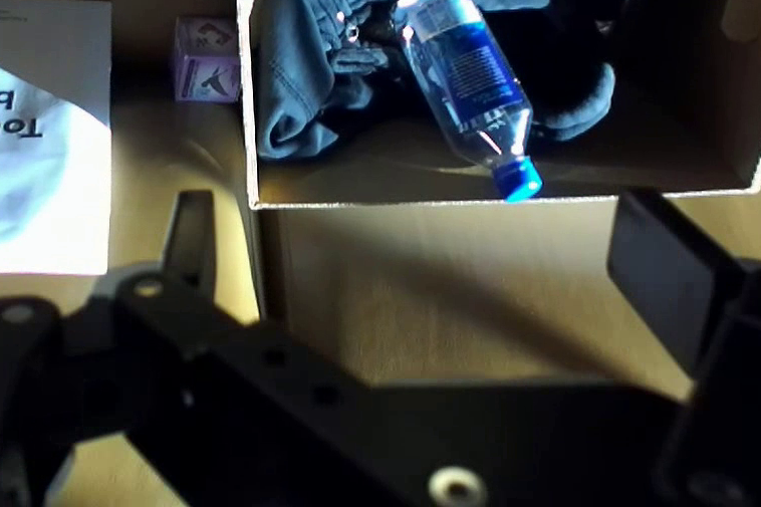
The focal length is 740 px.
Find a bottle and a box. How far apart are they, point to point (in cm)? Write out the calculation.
Bottle: at (470, 86), depth ≈ 55.1 cm
Box: at (729, 3), depth ≈ 54.7 cm
Gap in the image plane ≈ 20.1 cm
Depth gap = 55.1 - 54.7 = 0.4 cm
Straight-line distance = sqrt(gap in the image plane^2 + depth gap^2) = sqrt(20.1^2 + 0.4^2) = 20.1 cm
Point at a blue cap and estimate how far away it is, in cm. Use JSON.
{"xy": [519, 182], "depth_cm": 54.1}
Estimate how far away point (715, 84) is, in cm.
59.8
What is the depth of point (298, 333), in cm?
53.2
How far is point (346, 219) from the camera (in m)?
0.60
